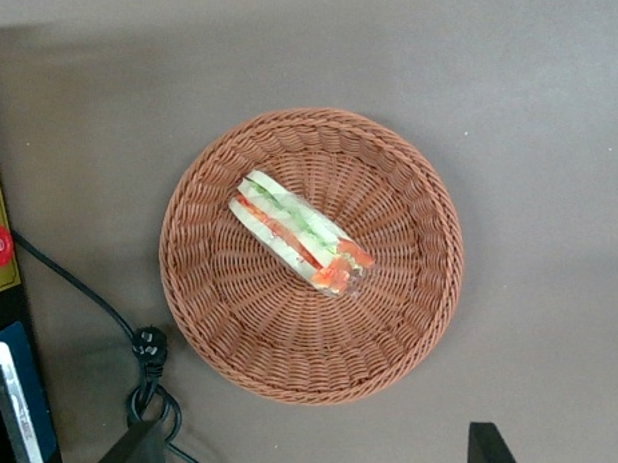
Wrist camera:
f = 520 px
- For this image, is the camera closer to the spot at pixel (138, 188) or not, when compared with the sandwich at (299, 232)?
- Nope
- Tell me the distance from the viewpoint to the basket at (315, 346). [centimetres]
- Looks like 55.7 centimetres.
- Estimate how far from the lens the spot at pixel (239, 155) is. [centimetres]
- 51.0 centimetres.
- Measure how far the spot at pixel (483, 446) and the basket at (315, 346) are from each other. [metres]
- Best guess: 0.442 metres.
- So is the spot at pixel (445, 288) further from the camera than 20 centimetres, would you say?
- Yep
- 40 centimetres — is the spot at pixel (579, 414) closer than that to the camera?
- Nope
